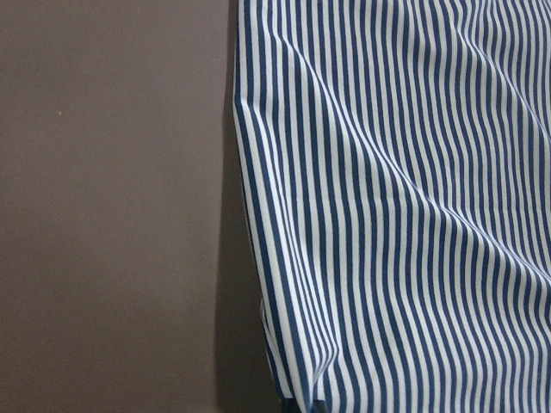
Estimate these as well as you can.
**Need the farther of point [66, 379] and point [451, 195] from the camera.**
Point [451, 195]

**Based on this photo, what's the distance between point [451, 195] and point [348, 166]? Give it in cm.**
Roughly 6.5 cm

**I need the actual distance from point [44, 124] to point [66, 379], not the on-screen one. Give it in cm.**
Roughly 10.6 cm

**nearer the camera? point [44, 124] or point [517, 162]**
Point [44, 124]

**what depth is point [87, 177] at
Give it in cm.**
Roughly 17.2 cm

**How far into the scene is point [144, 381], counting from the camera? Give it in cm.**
Roughly 16.5 cm

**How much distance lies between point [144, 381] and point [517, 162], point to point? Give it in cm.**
Roughly 23.5 cm

